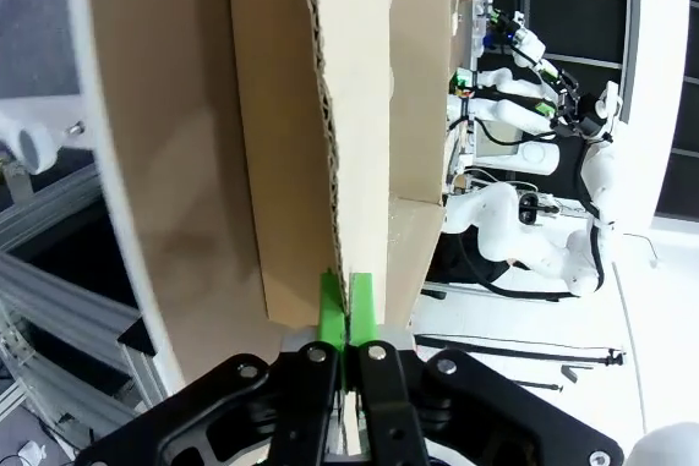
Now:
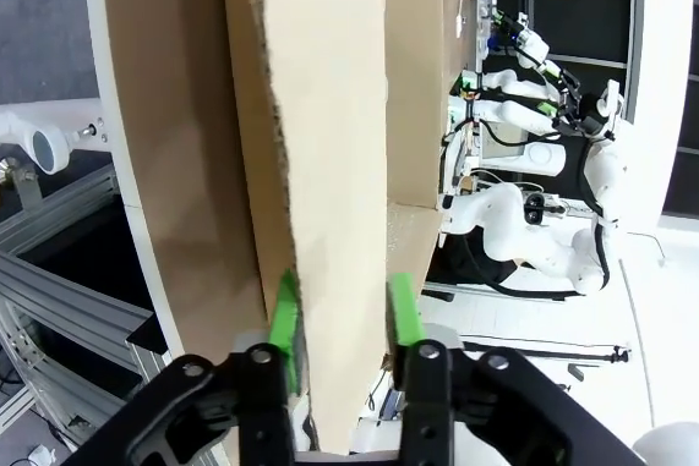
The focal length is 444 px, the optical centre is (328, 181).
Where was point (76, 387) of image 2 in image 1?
[66, 384]
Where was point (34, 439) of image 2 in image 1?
[25, 435]
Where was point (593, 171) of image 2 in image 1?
[590, 173]
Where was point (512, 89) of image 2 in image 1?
[507, 88]
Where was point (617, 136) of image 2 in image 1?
[615, 138]
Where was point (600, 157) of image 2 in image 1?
[597, 158]
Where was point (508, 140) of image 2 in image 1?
[503, 138]
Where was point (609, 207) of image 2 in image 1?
[605, 209]
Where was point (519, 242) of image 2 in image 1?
[514, 243]
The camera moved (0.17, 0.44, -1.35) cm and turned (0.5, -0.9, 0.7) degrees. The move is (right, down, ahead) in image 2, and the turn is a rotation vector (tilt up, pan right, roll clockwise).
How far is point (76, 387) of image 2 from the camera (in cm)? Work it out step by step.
In image 1: (66, 384)
Lens distortion: too large to triangulate
Depth by eye ≈ 100.4 cm
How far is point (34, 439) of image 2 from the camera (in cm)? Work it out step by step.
In image 1: (25, 435)
Lens distortion: too large to triangulate
Depth by eye ≈ 120.5 cm
